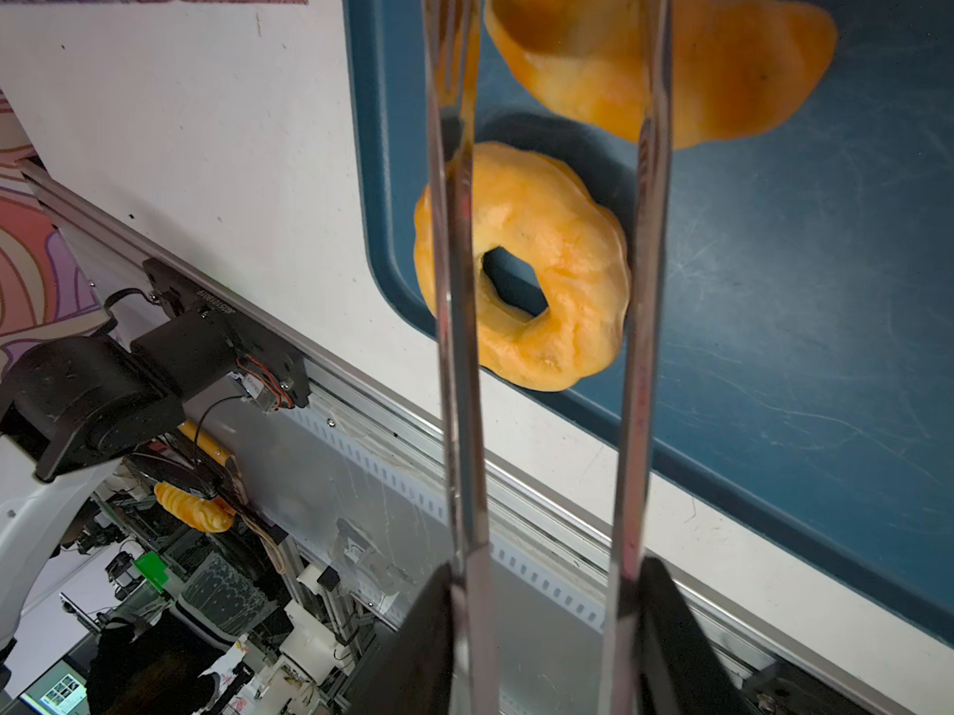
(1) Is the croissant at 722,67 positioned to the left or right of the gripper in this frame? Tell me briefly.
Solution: The croissant at 722,67 lies to the gripper's right.
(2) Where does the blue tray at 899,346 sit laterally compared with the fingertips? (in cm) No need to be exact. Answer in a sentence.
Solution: The sideways correction needed to align the end effector with the blue tray at 899,346 is 12 cm to the right.
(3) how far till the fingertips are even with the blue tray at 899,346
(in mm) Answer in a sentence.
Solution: Counting only the direction the gripper points, the blue tray at 899,346 is ahead of the jaw tips by 74 mm.
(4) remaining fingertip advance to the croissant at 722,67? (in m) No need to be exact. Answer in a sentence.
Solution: Projected onto the approach axis, the distance from the fingertips to the croissant at 722,67 comes to 0.06 m.
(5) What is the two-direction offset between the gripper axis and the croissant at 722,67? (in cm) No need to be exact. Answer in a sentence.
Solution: The gripper should go 4 cm to the right and 9 cm up.
